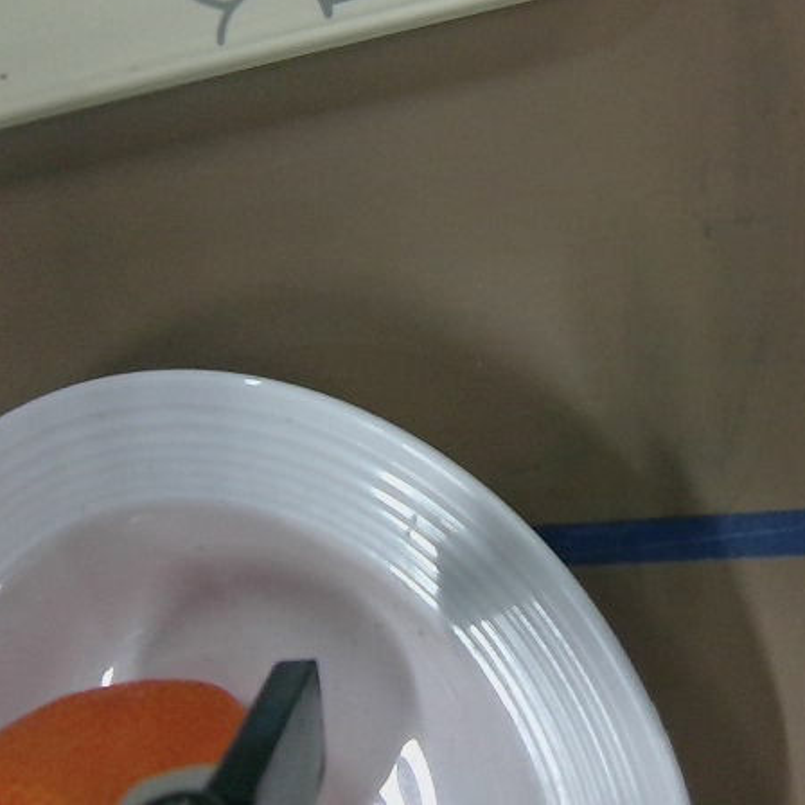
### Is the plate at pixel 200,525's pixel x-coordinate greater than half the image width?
No.

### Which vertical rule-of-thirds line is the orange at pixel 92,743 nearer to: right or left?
Left.

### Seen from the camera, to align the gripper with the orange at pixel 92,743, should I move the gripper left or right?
Left.

